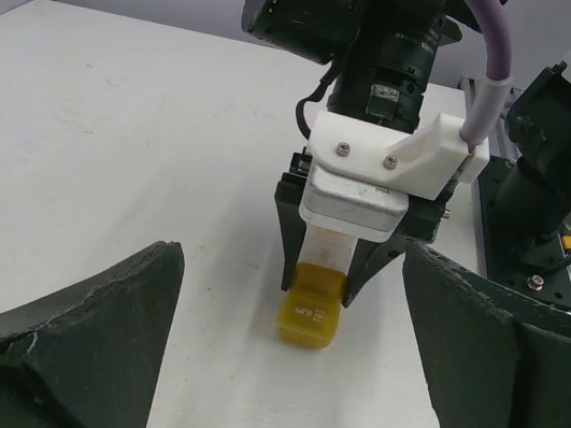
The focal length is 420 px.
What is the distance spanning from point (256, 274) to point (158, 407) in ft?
0.393

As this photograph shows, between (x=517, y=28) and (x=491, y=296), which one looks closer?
(x=491, y=296)

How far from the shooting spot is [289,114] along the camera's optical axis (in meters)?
0.513

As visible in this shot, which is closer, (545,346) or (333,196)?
(545,346)

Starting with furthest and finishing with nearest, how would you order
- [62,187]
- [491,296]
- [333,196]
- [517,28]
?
[517,28], [62,187], [333,196], [491,296]

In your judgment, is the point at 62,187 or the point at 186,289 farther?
the point at 62,187

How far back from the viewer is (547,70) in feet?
1.096

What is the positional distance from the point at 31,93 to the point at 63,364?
517 millimetres

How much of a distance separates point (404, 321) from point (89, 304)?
0.925 ft

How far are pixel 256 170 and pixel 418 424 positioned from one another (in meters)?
0.268

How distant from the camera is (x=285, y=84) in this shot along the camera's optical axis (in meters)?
0.561

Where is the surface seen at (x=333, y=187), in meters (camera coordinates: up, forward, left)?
(0.011, 0.168, -0.019)

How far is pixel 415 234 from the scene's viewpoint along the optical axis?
0.182 m

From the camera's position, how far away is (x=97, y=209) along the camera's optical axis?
37.7cm

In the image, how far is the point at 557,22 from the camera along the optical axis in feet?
1.825

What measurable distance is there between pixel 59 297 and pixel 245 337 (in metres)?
0.225

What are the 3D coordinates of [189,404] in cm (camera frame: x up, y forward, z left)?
(-12.1, 27.1, 6.1)

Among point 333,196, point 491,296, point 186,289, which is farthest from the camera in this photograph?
point 186,289

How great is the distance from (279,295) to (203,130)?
0.227 m

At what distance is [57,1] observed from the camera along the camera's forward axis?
715 millimetres

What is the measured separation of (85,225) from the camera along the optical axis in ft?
1.191

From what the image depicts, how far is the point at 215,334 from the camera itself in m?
0.306

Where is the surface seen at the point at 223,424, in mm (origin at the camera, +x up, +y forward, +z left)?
(-131, 265, 39)
